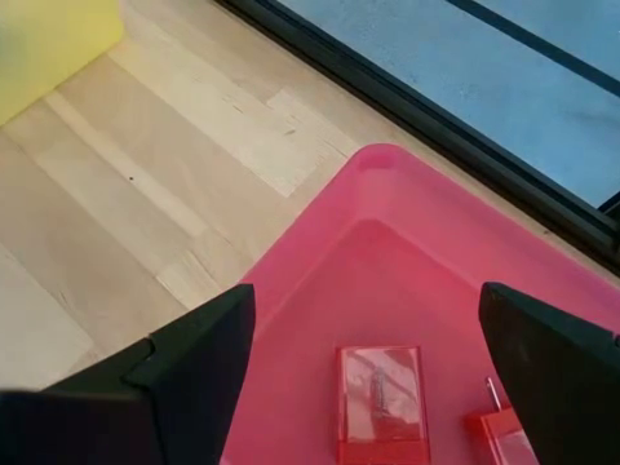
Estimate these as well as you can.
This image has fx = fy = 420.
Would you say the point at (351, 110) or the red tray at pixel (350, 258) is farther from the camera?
The point at (351, 110)
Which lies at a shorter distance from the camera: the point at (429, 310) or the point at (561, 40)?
The point at (429, 310)
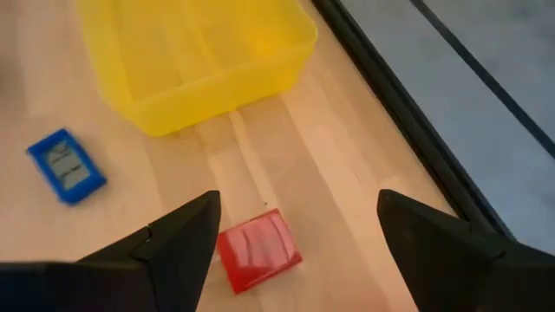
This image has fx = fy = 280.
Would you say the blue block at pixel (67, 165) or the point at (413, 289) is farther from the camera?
The blue block at pixel (67, 165)
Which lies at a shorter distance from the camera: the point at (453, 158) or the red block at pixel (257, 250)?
The red block at pixel (257, 250)
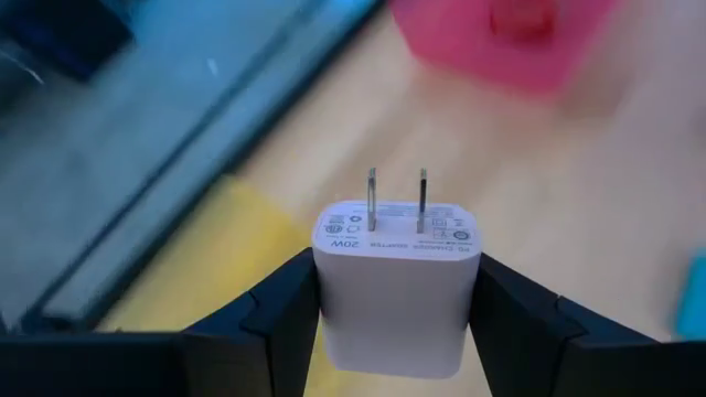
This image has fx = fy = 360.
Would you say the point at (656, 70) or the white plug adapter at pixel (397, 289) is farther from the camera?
The point at (656, 70)
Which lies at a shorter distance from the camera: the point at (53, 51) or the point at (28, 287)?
The point at (28, 287)
